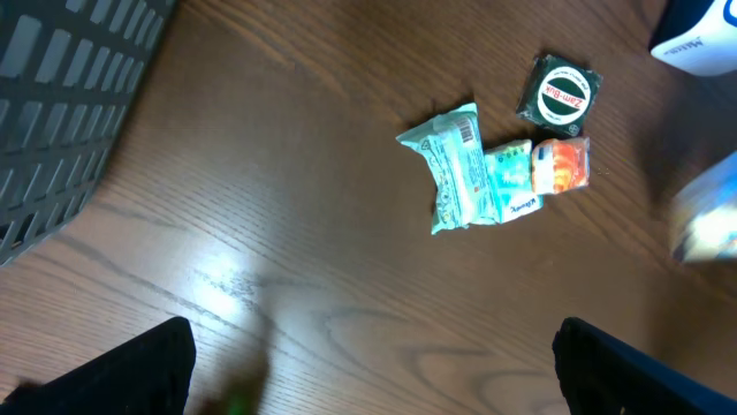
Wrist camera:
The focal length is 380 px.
Checking: how far is the spot at <52, 289> from the spot at <352, 218>, in cm? Leave out the unit. Answer: 28.6
At what distance from the camera does the spot at <89, 126> appear, in cm? Leave out the unit. Answer: 25.9
Compute the norm of the vector from the spot at <89, 126> to the spot at <655, 345>. Measure in cm. Leave out the unit. Answer: 66.4
For this image, determine the depth of the spot at <52, 289>. Measure in cm. Leave out the unit. Answer: 34.1
How far is the spot at <553, 277> from the spot at <337, 318>, in cm? Leave out the unit. Answer: 25.6
So how far away from us is the spot at <553, 277> in this picture, in cm? Leave out the unit. Answer: 43.9
